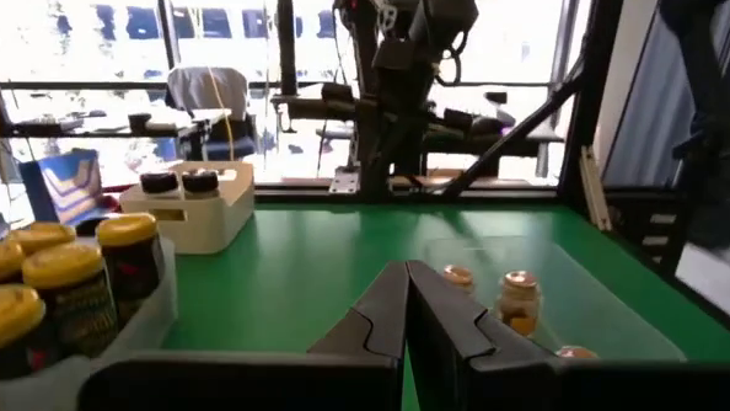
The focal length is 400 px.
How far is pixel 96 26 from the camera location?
2906 millimetres

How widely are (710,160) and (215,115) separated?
211.7cm

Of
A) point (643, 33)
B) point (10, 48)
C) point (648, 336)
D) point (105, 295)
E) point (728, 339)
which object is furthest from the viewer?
point (10, 48)

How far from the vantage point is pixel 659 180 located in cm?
238.1

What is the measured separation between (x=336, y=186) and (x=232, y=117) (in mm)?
2269

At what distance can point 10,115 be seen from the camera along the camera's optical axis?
1819 millimetres

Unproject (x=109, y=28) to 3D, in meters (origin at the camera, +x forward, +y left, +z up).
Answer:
(2.924, 1.877, 1.296)

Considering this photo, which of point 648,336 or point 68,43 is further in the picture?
point 68,43

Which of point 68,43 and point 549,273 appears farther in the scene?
point 68,43

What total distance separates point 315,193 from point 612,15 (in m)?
0.564

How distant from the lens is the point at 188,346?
0.372m

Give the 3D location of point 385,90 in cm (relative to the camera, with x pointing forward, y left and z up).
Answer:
(46.8, -2.4, 13.5)

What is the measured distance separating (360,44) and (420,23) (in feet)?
0.878

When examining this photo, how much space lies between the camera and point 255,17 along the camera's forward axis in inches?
119.35

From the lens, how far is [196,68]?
284.6 cm

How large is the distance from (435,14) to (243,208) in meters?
0.389

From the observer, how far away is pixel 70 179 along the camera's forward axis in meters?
2.604

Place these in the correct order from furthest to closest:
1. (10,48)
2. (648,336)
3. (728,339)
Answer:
(10,48) → (728,339) → (648,336)

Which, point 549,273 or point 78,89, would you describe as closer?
point 549,273

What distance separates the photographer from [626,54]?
255.7 cm

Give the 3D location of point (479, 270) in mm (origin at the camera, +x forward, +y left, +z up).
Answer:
(413, -119, -67)

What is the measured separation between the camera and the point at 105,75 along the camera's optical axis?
2.998 meters

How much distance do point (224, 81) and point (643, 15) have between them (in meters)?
2.800
